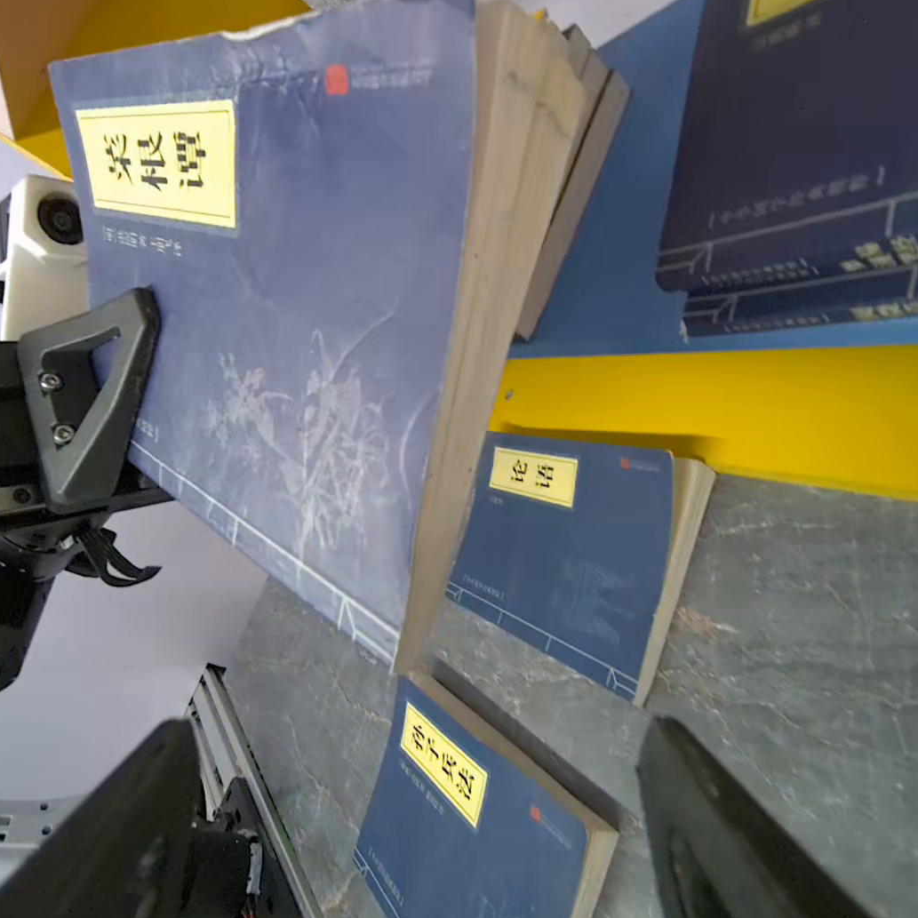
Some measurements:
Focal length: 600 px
For the pale-yellow title label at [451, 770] to line up with the gripper, a person would need to move it in this view to the left.
To line up with the gripper, the navy book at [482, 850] must be moved to the left in this image.
